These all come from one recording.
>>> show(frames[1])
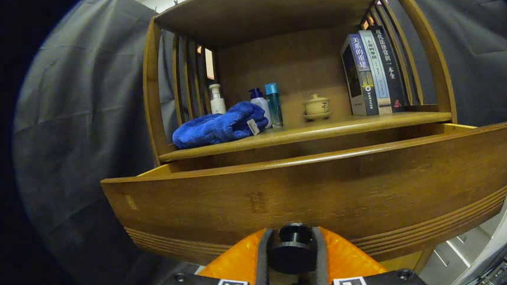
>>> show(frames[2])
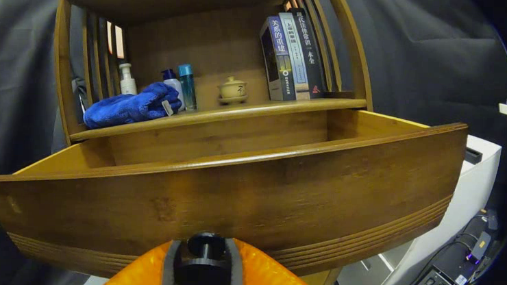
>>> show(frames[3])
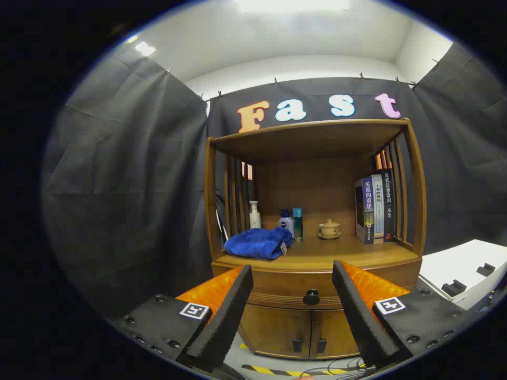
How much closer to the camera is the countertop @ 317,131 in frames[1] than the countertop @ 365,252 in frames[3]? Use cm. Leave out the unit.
11.1

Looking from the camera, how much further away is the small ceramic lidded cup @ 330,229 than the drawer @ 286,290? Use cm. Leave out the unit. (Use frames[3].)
22.8

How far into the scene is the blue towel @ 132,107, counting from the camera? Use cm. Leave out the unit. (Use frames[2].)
35.9

